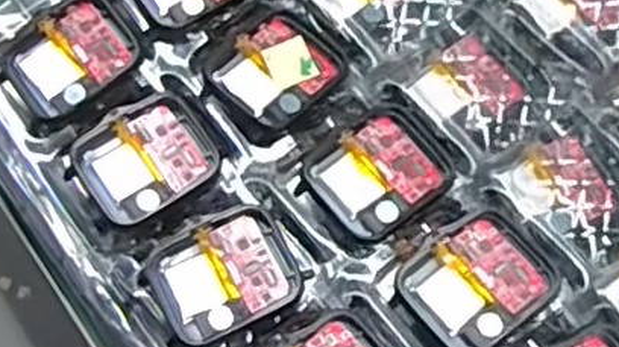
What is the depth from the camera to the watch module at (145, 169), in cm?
28.3
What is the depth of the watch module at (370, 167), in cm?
27.8
